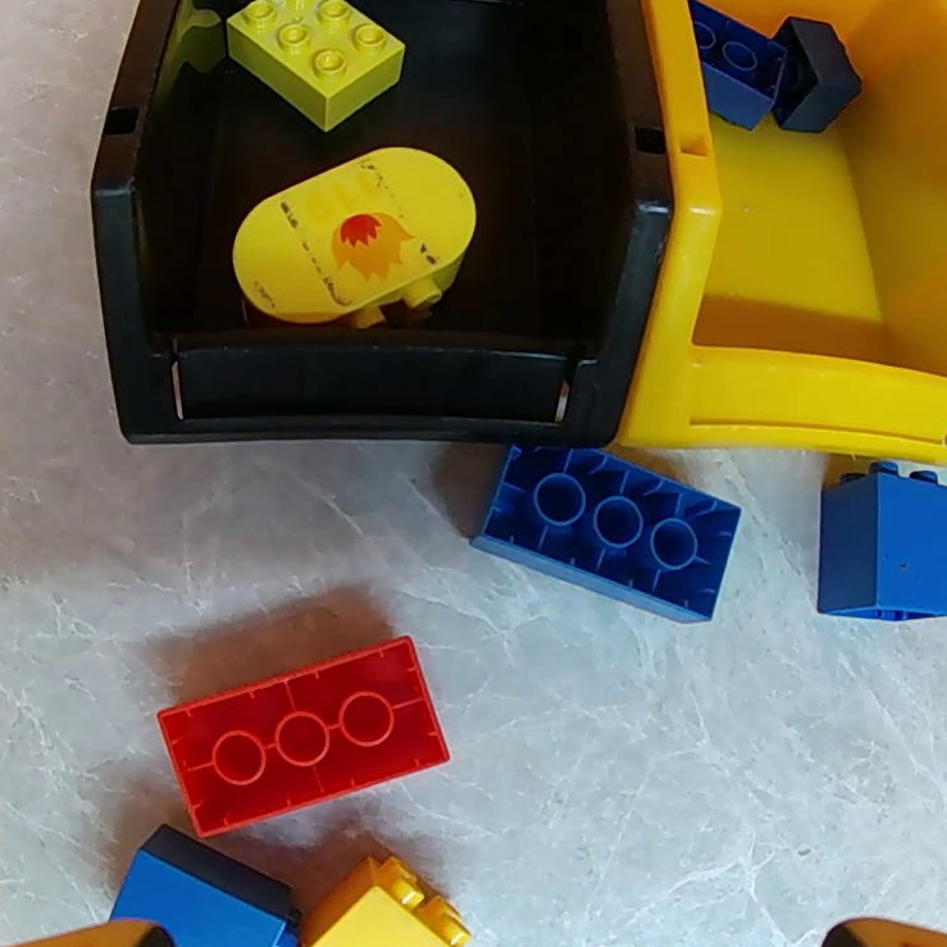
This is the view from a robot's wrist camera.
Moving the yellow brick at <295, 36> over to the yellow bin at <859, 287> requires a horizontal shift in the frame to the right.
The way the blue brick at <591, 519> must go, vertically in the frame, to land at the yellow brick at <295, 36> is up.
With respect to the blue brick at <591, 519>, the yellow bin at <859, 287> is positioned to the right in the frame.
